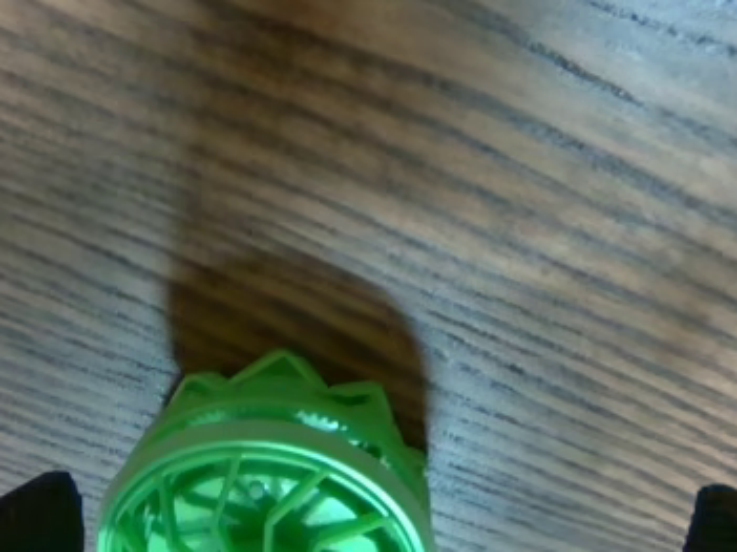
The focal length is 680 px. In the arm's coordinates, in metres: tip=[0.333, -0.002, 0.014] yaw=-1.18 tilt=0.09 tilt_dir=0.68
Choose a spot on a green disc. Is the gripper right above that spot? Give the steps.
Green disc: pixel (267, 534)
Where the gripper would land: (382, 499)
Offset right in the picture ≈ -0.016 m
Offset up in the picture ≈ -0.003 m
Picture right, in the arm's axes = (cos(yaw), sin(yaw)) = (cos(-1.18), sin(-1.18)) = (0.381, -0.925)
Picture up, in the arm's axes = (-sin(yaw), cos(yaw)) = (0.925, 0.381)
Move = offset right · picture right + offset up · picture up = -0.016 · (0.381, -0.925) + (-0.003) · (0.925, 0.381) = (-0.009, 0.014) m
Goal = tip + move = (0.333, -0.002) + (-0.009, 0.014) = (0.324, 0.012) m
Distance to move = √((-0.009)² + 0.014²) = 0.017 m
Lined up (within 0.02 m)? 0.017 < 0.02, so yes
